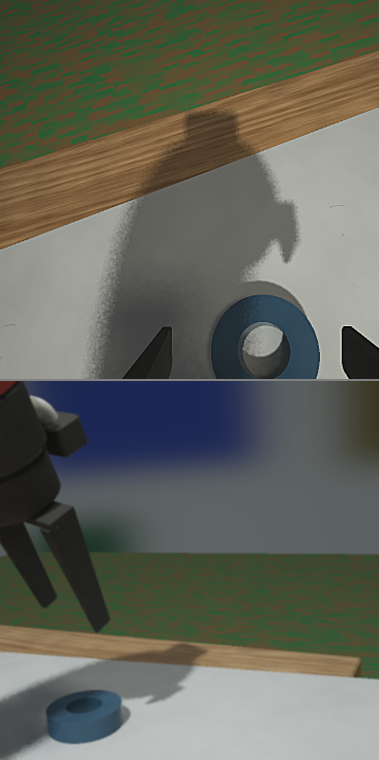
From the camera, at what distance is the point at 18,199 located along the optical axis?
35.0cm

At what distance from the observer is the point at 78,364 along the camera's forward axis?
0.245 meters

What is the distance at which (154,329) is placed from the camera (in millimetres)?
239

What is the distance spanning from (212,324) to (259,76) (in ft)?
3.759

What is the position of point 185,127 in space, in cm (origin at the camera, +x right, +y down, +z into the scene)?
(-0.1, -6.2, 32.9)

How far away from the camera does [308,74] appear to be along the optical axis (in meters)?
0.314

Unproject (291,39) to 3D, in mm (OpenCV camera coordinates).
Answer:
(407, -586, 1259)

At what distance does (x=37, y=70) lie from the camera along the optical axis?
1671 millimetres

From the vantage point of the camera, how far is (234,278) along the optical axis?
0.238 metres

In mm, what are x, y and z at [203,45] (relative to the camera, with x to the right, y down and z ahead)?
(69, -605, 1399)

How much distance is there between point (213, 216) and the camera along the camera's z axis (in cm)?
26.8

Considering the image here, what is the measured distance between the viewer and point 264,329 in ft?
0.703

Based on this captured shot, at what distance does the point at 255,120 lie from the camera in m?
0.306
